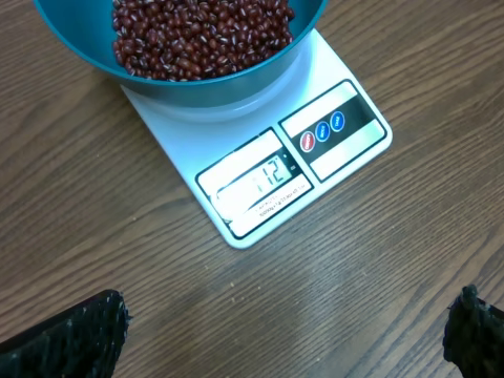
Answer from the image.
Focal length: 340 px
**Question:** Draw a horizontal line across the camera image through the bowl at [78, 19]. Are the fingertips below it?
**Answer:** yes

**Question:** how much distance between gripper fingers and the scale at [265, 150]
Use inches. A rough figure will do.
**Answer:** 7 in

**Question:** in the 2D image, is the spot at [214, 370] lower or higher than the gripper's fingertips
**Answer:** lower

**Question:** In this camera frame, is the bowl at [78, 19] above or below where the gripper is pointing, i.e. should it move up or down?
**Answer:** up

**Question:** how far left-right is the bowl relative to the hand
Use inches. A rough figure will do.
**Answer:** left by 5 in

